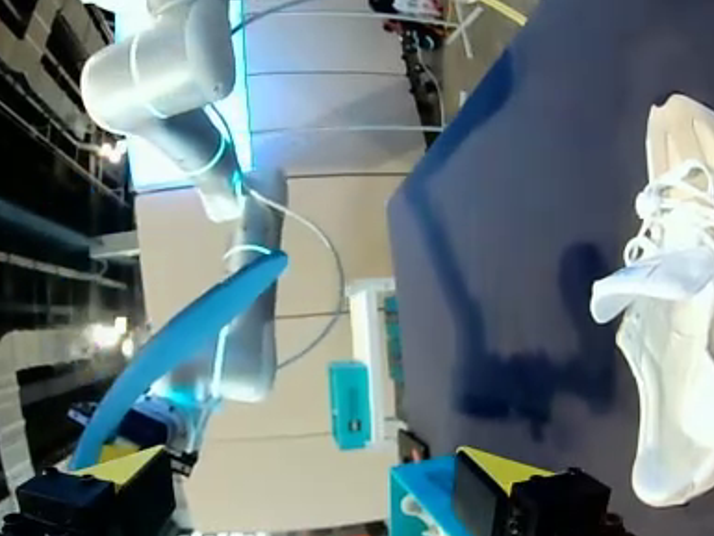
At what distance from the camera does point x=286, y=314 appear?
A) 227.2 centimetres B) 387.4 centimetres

A

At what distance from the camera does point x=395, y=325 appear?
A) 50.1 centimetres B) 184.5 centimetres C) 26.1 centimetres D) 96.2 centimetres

B

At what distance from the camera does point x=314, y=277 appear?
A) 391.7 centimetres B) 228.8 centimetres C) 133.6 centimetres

B

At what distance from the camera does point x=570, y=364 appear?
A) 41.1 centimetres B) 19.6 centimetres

A

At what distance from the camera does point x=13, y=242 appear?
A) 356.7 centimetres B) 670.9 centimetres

A

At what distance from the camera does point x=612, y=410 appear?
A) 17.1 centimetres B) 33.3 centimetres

B

